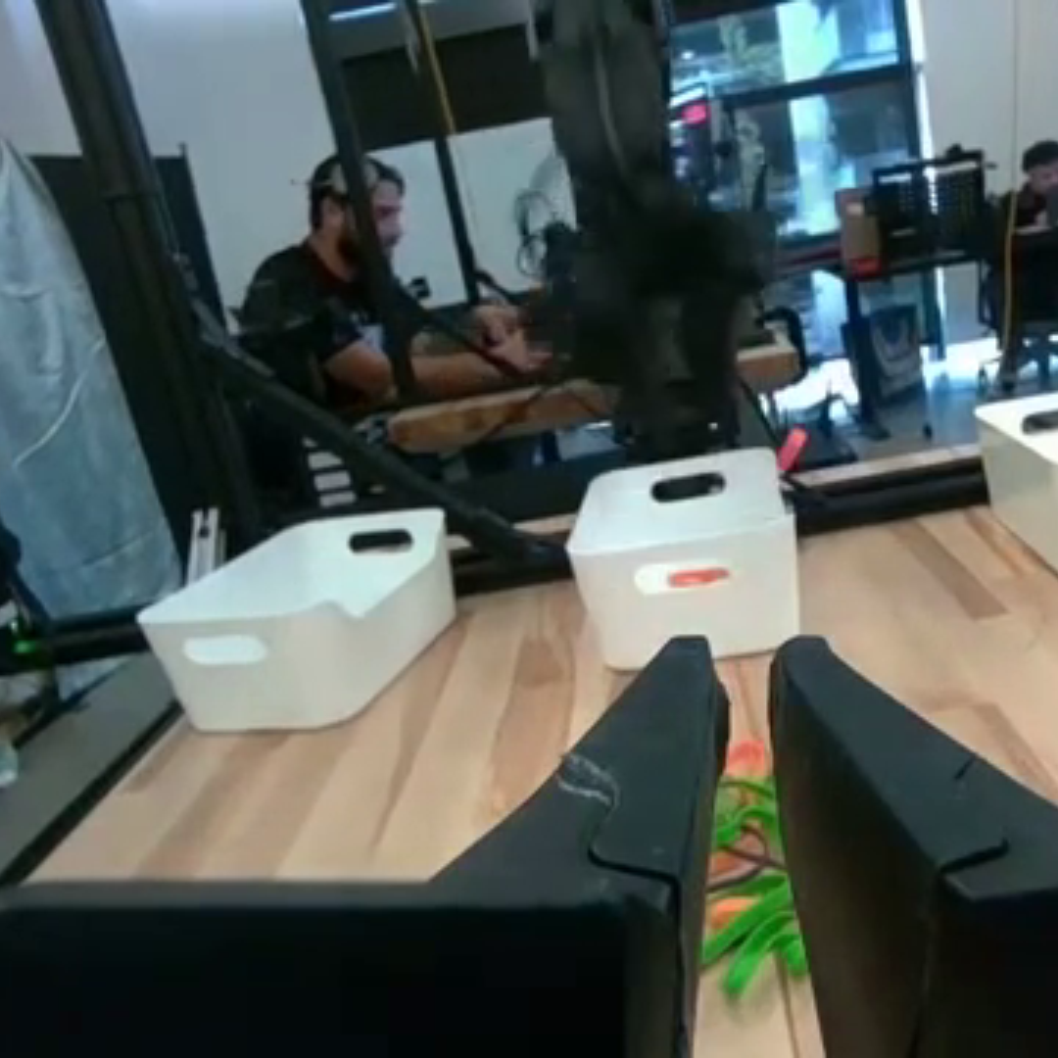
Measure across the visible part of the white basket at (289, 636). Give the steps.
Actual span: about 19.6 cm
Opposite edges: (176, 695), (447, 559)
Span in pixels = sqrt((447 - 176)^2 + (695 - 559)^2) = 303 px
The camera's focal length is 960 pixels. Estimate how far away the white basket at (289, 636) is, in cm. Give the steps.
Distance from the camera = focal length * actual span / span in pixels = 960 * 19.6 / 303 = 62.1 cm
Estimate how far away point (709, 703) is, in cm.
8.7
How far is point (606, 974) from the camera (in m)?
0.035
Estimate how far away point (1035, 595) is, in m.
0.590
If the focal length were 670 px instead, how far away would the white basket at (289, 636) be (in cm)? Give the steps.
Distance from the camera = focal length * actual span / span in pixels = 670 * 19.6 / 303 = 43.3 cm
